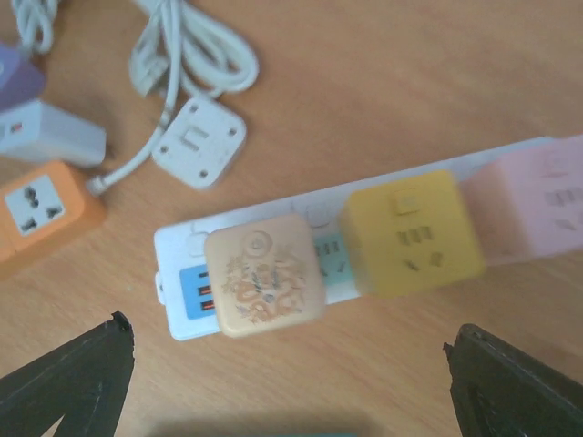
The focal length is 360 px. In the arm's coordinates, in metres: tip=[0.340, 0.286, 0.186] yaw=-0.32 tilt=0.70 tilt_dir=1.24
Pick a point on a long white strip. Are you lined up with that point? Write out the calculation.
Long white strip: pixel (178, 241)
Going straight down, the gripper lands at: (290, 325)
Gap right in the picture ≈ -0.076 m
Gap up in the picture ≈ 0.052 m
Picture right, in the arm's axes = (cos(yaw), sin(yaw)) = (cos(-0.32), sin(-0.32)) = (0.949, -0.315)
Picture up, in the arm's axes = (-sin(yaw), cos(yaw)) = (0.315, 0.949)
Move = gap right × picture right + gap up × picture up = -0.076 × (0.949, -0.315) + 0.052 × (0.315, 0.949) = (-0.056, 0.073) m
Target = tip + move = (0.340, 0.286) + (-0.056, 0.073) = (0.284, 0.359) m
Distance to move = √((-0.056)² + 0.073²) = 0.092 m
Lined up (within 0.02 m)? 0.092 ≥ 0.02, so no
